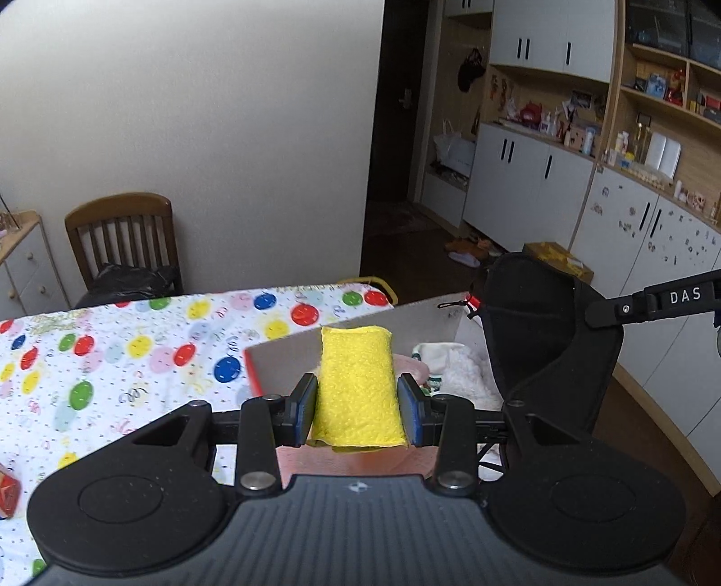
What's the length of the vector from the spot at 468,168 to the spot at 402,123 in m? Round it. 0.7
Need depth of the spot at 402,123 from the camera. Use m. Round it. 2.6
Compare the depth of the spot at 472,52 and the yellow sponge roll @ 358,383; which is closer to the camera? yellow sponge roll @ 358,383
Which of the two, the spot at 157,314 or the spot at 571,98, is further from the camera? spot at 571,98
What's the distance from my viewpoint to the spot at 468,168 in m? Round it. 2.4
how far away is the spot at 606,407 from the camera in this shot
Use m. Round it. 1.3
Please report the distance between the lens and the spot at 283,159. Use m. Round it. 1.1
